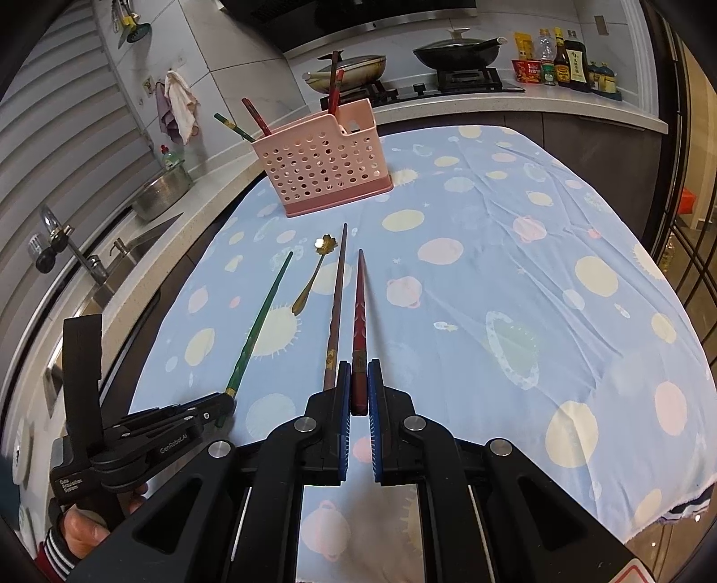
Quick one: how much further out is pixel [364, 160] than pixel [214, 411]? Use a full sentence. The depth of pixel [364, 160] exceeds that of pixel [214, 411] by 17.6 centimeters.
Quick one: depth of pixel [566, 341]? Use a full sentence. Relative to the camera, pixel [566, 341] sits at a depth of 17.1 centimeters.
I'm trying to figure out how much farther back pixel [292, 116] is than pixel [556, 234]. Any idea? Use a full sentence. Taking pixel [556, 234] as the reference, pixel [292, 116] is farther away by 77.6 centimeters.
